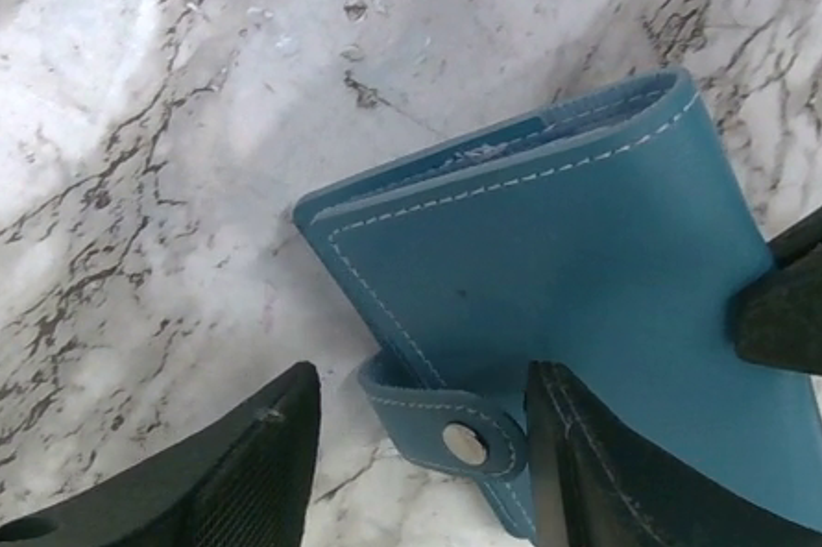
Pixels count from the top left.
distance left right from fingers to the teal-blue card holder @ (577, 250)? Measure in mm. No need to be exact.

Right 26 mm

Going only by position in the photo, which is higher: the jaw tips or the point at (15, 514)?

The jaw tips

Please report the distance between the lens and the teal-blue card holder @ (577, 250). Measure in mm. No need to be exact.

131 mm

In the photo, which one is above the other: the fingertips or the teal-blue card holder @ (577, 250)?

The teal-blue card holder @ (577, 250)

